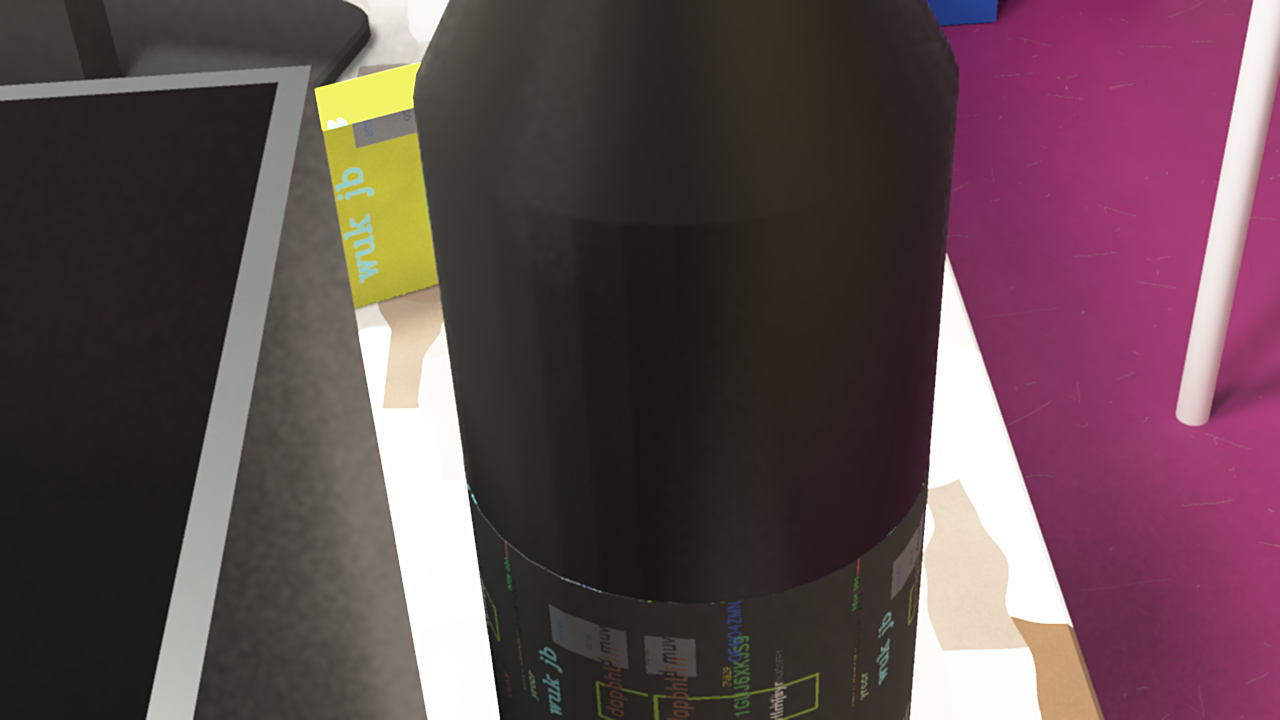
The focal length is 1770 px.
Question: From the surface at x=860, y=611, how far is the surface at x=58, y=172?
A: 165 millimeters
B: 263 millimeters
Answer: A

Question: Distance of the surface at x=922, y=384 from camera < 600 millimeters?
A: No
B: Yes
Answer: B

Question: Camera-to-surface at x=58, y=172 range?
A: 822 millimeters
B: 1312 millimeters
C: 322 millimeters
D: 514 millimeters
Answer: C

